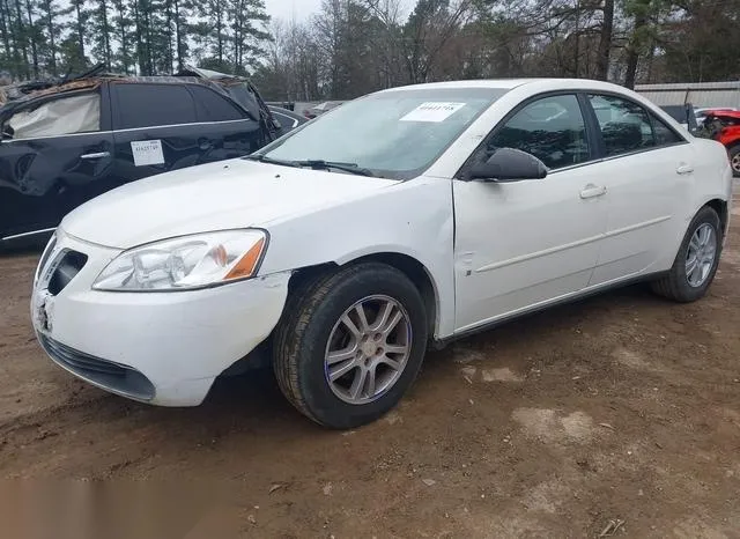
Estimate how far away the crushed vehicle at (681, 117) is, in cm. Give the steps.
Endpoints: (660, 105), (693, 133)
True size ≈ 41.6 cm
Size in pixels = √((693 - 660)² + (133 - 105)²) = 43 px
Focal length ≈ 640 px
Depth = focal length · true size / size in pixels = 640 · 41.6 / 43 = 619.2 cm
